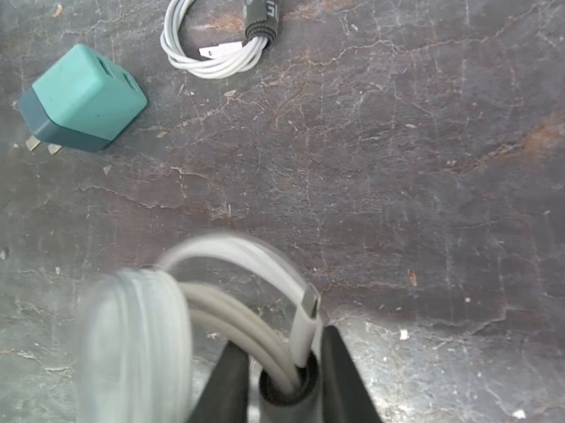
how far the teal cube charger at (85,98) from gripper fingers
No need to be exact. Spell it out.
fourteen centimetres

